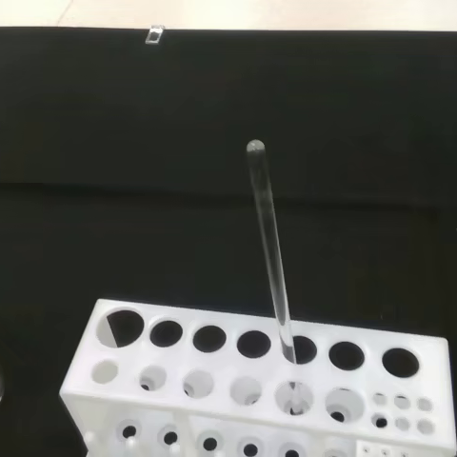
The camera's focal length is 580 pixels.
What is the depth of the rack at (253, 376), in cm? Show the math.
Physical size ≈ 22.9 cm
Opposite edges: (65, 377), (450, 377)
Size in pixels = 450 - 65 = 385 px
Depth = focal length · physical size / size in pixels = 580 · 22.9 / 385 = 34.5 cm
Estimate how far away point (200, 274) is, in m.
0.51
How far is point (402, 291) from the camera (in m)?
0.49
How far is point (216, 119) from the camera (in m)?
0.67
